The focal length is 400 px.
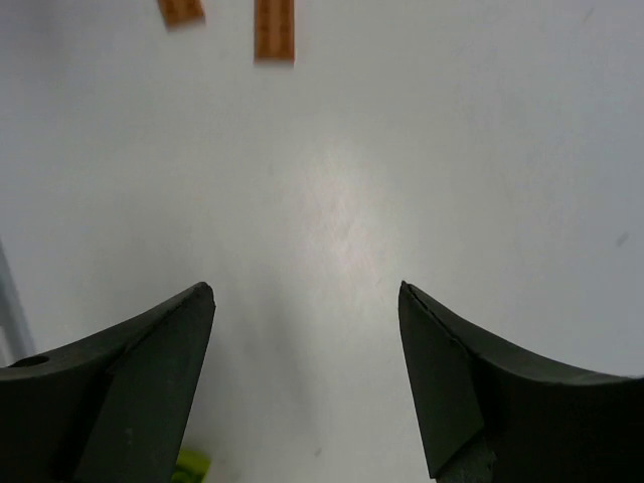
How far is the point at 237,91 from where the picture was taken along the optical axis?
326 millimetres

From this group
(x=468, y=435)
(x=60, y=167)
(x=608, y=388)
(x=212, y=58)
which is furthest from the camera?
(x=212, y=58)

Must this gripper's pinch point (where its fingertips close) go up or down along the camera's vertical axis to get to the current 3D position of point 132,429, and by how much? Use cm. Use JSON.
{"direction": "down", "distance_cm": 2.4}

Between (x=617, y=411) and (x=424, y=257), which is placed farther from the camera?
(x=424, y=257)

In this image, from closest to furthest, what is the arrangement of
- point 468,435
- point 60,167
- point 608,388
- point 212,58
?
1. point 608,388
2. point 468,435
3. point 60,167
4. point 212,58

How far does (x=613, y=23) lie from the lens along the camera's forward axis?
0.37 meters

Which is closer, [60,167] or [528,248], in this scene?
[60,167]

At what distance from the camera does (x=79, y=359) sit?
2.99 inches

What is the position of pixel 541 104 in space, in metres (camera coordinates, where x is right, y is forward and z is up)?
(0.200, 0.356, 0.131)

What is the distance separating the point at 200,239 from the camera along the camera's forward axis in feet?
1.03

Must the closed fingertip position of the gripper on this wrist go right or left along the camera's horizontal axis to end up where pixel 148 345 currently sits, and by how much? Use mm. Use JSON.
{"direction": "left", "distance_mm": 35}

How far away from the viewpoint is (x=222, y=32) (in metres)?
0.33

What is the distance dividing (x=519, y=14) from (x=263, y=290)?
34.3cm

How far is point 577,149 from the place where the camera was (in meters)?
0.36

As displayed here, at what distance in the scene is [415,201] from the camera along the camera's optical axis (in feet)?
1.10

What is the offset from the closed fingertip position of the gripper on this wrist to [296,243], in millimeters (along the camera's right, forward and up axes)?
(-15, 172, 20)

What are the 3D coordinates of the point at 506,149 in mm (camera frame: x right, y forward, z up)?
(164, 349, 87)

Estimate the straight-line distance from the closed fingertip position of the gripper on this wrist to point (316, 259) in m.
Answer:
0.17

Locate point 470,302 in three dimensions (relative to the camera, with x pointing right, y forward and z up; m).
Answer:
(0.126, 0.333, -0.047)

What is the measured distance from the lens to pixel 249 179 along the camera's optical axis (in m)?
0.32

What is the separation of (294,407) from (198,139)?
228 millimetres

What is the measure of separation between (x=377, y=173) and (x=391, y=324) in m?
0.13

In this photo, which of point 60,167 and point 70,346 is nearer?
point 70,346

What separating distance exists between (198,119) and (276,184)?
8.3 centimetres

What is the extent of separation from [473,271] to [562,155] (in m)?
0.14

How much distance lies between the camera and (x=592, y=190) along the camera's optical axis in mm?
355
